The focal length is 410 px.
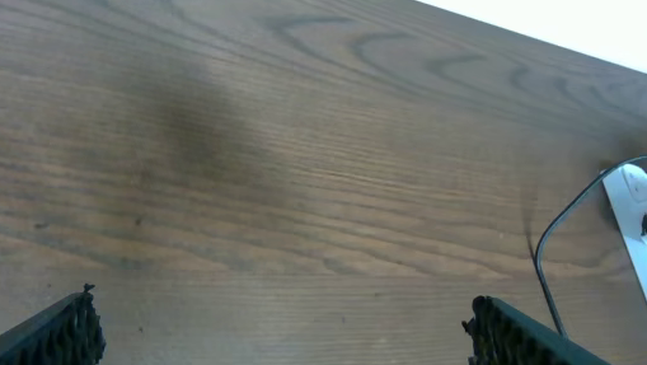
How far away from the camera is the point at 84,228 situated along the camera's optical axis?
0.897 ft

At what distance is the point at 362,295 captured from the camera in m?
0.348

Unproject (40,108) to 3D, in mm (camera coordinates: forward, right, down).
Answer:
(288, -209, -54)

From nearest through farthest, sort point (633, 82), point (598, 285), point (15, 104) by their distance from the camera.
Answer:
point (15, 104) < point (598, 285) < point (633, 82)

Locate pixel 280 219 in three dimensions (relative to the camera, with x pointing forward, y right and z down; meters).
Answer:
(0.341, -0.036, 0.030)

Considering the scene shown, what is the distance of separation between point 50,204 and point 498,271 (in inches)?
15.75

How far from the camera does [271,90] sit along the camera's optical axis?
384 mm

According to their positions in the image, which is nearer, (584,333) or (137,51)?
(137,51)

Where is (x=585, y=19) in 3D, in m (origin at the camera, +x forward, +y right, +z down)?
(0.607, 0.374, -0.233)

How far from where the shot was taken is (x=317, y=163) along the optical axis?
14.84 inches

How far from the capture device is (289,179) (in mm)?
358

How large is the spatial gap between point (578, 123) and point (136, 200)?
58.3 centimetres

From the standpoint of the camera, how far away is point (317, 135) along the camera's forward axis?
389 millimetres

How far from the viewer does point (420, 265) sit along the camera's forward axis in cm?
38.5

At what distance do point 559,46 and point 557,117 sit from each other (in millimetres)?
155

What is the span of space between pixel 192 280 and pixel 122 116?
0.139 metres

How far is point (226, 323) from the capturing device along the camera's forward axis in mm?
293

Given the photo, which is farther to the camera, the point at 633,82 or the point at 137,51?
the point at 633,82

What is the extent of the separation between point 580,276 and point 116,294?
1.544ft

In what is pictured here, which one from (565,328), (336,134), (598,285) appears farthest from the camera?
(598,285)

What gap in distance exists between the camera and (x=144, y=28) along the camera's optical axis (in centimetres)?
35.0

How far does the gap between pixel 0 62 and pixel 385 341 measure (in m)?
0.367

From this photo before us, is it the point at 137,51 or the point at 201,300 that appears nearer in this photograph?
the point at 201,300
